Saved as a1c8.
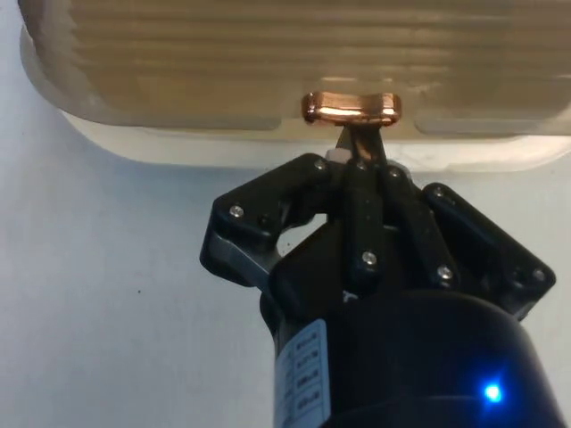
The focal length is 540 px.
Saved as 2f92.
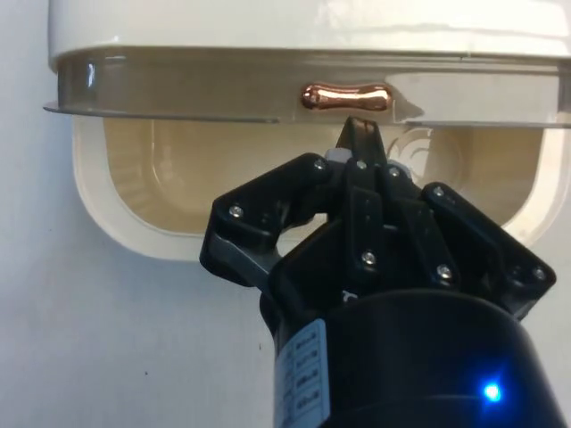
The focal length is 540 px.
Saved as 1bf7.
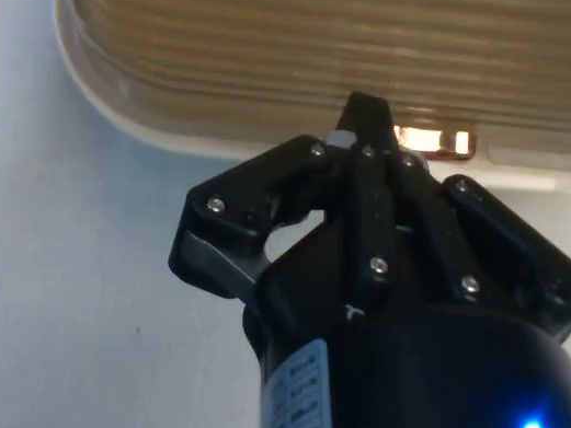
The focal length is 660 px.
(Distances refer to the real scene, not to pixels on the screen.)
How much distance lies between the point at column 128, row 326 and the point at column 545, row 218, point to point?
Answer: About 310 mm, straight-line.
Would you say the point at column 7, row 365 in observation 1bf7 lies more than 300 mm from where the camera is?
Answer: Yep.
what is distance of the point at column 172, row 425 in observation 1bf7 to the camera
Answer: About 507 mm.
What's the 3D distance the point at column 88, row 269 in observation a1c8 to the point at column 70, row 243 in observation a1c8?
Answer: That's roughly 30 mm.
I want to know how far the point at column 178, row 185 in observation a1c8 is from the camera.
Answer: 482 mm from the camera.
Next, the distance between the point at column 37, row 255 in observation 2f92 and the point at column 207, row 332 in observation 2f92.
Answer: ~183 mm
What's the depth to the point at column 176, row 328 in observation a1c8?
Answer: Around 517 mm.
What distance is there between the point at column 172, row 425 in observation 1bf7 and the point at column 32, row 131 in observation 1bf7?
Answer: They're about 241 mm apart.
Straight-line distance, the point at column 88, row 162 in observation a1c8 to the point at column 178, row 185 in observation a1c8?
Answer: They're about 81 mm apart.
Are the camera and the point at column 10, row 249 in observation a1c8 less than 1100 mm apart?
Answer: Yep.
